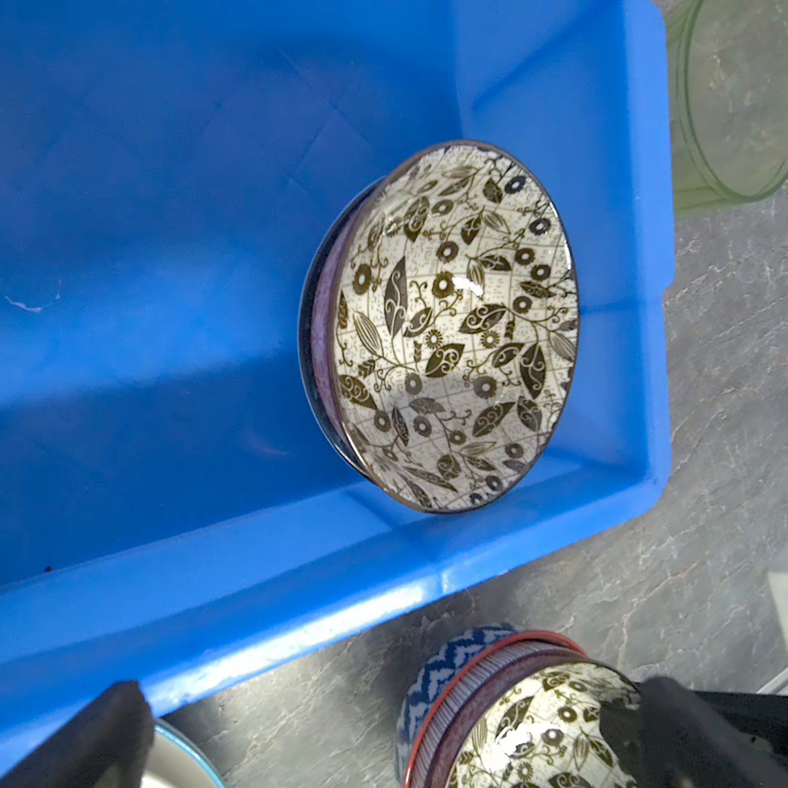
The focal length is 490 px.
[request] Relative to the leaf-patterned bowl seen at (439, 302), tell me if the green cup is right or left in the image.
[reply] Right.
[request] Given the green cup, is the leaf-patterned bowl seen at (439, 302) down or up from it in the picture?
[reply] Down.
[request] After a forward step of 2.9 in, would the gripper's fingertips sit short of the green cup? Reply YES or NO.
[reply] YES.
